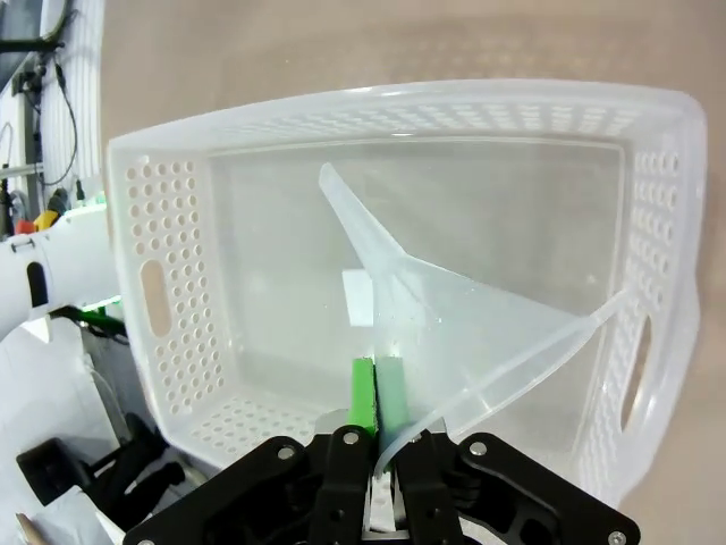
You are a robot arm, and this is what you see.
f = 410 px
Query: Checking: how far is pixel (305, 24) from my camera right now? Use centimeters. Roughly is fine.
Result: Close to 21 centimeters.
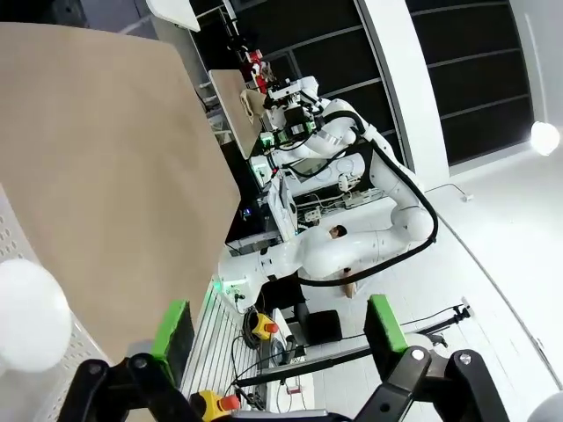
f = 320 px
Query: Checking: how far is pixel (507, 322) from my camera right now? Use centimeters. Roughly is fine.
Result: Close to 236 centimeters.
